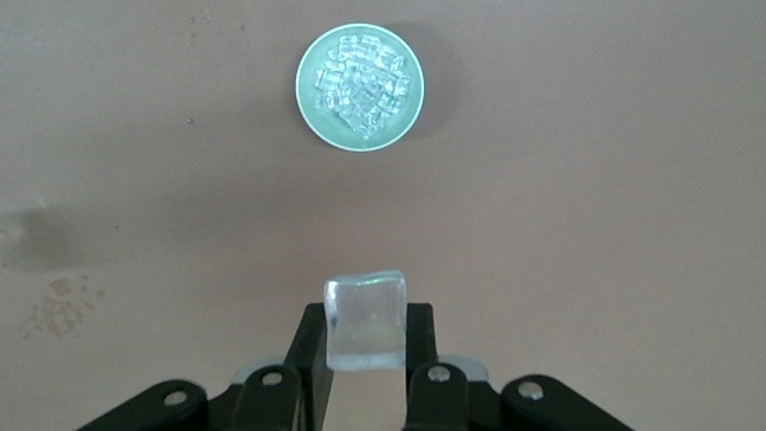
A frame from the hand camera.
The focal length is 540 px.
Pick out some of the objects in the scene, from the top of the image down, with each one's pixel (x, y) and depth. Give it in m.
1. clear ice cube: [348, 43], 0.573 m
2. clear ice cube: [369, 46], 0.574 m
3. clear ice cube: [385, 59], 0.576 m
4. clear ice cube: [363, 77], 0.580 m
5. clear ice cube: [326, 79], 0.580 m
6. clear ice cube: [403, 81], 0.578 m
7. clear ice cube: [346, 92], 0.582 m
8. clear ice cube: [326, 100], 0.583 m
9. clear ice cube: [364, 102], 0.584 m
10. clear ice cube: [391, 104], 0.585 m
11. clear ice cube: [352, 114], 0.585 m
12. light green bowl: [330, 128], 0.583 m
13. clear ice cube: [364, 129], 0.587 m
14. clear glass: [366, 314], 0.159 m

